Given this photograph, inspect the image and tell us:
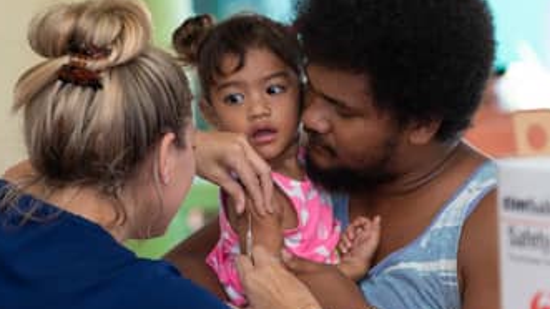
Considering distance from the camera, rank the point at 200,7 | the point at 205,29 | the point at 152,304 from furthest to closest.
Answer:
1. the point at 200,7
2. the point at 205,29
3. the point at 152,304

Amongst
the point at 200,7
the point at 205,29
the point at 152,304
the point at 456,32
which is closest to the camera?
the point at 152,304

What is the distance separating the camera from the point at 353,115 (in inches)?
89.8

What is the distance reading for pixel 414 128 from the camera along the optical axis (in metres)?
2.28

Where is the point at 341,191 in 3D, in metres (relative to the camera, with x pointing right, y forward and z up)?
(0.09, 2.41, -0.05)

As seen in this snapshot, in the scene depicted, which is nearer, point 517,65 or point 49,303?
point 49,303

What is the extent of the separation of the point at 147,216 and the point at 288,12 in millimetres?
459

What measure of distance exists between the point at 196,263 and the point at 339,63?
45 centimetres

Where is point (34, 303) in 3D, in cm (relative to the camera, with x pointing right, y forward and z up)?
(-27, 192, -17)

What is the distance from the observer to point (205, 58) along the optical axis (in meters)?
2.72

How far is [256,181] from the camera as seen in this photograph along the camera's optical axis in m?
2.41

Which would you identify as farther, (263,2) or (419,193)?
(263,2)

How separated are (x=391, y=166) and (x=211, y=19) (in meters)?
0.56

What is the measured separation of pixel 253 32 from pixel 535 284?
1285 millimetres

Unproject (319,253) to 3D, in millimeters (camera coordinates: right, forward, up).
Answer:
(63, 2433, -139)

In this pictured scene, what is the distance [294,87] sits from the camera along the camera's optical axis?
268 cm

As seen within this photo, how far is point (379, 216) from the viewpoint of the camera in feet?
7.73

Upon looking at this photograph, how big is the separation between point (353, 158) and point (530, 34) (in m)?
4.55

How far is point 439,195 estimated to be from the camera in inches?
89.5

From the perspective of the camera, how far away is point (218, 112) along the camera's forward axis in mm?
2727

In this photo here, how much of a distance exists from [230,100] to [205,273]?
299 millimetres

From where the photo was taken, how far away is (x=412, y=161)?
90.2 inches

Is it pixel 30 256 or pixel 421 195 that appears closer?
pixel 30 256
